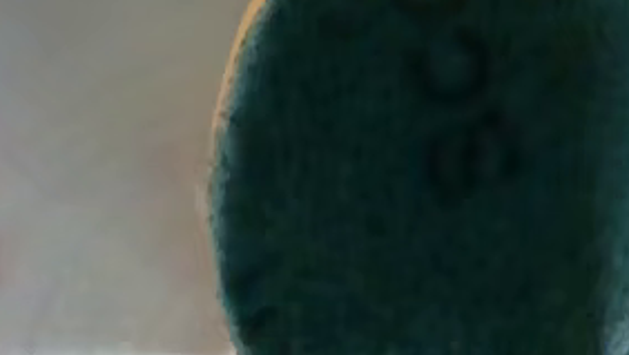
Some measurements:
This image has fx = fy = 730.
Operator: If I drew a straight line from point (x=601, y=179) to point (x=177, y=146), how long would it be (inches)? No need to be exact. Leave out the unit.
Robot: 2
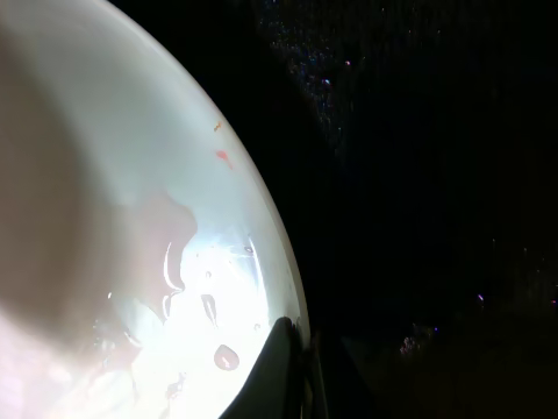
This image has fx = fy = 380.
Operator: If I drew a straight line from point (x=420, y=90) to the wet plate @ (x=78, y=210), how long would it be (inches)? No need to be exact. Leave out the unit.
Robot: 4
